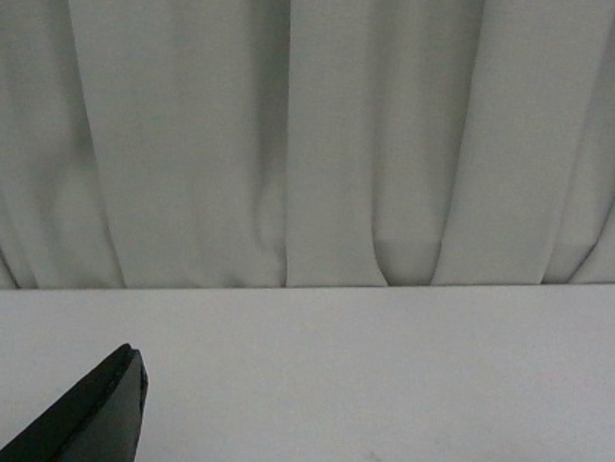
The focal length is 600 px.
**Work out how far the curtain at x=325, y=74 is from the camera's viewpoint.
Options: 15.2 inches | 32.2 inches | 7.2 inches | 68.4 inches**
15.2 inches

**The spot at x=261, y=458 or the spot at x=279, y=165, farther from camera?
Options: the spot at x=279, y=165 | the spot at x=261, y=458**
the spot at x=279, y=165

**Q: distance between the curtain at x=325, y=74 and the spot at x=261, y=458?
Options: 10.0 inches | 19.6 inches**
10.0 inches

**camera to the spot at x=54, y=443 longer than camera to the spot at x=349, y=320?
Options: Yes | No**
No

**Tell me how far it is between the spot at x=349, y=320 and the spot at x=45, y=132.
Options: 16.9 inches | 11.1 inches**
11.1 inches

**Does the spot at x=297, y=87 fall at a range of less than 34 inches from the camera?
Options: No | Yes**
Yes

